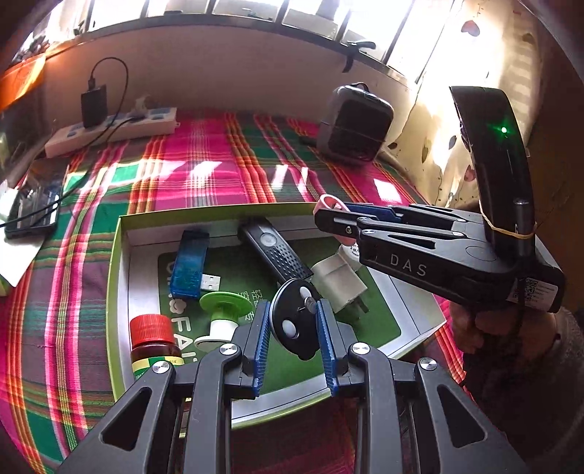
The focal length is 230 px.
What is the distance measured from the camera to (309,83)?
1.313 ft

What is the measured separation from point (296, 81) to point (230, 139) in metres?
0.23

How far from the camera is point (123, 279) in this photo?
0.13 m

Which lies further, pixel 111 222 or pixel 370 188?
pixel 370 188

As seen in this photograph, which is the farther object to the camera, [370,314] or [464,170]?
[464,170]

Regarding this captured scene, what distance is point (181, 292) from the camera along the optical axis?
0.444ft

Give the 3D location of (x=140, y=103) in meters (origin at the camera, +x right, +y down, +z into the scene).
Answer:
(-0.253, -0.243, 0.254)

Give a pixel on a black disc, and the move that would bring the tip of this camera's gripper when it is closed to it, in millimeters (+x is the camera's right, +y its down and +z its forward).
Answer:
[296, 325], offset (3, 6, -16)

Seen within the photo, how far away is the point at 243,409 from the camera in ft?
0.36

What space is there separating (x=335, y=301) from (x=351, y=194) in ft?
0.62

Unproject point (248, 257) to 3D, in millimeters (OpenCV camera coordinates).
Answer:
(-35, 8, 184)

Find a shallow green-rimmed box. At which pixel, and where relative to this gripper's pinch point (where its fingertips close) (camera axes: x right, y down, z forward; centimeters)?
[120, 255], offset (-12.1, -2.9, -0.4)

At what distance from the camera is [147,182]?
0.661 ft

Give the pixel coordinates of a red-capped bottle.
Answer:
(153, 339)

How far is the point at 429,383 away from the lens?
54mm

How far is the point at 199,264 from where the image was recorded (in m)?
0.15

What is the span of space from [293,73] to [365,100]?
7.89 inches

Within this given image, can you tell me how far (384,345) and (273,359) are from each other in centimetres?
9.6

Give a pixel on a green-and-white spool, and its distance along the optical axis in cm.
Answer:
[225,310], 12.5 cm

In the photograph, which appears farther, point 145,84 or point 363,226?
point 145,84

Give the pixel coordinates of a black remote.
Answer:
[276, 255]

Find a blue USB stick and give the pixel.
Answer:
(190,264)

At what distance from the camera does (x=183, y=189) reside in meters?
0.22
